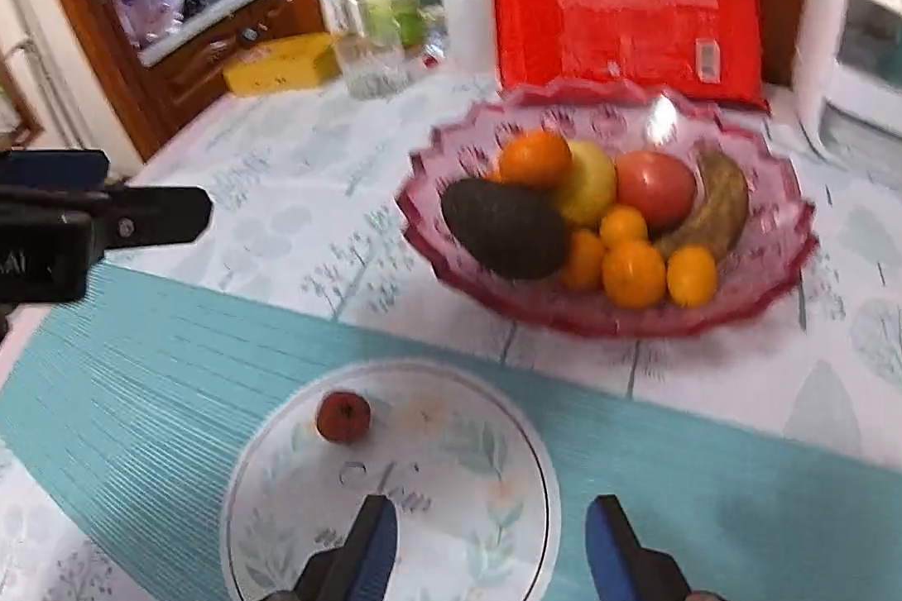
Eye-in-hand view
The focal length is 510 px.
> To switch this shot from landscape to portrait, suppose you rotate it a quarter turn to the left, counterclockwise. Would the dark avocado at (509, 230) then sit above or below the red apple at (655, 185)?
Below
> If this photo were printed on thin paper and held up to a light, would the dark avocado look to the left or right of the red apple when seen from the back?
Right
